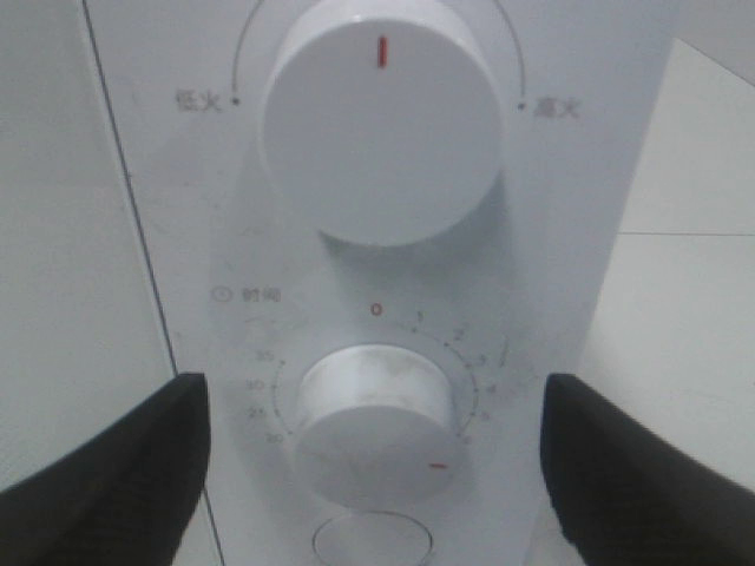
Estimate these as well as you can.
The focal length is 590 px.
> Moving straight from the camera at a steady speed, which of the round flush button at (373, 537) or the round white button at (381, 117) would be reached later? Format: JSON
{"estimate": "the round flush button"}
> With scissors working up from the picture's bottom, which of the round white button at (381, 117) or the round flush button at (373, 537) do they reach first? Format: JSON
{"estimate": "the round flush button"}
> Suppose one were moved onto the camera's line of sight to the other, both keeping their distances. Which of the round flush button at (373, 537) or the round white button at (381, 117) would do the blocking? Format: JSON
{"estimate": "the round white button"}
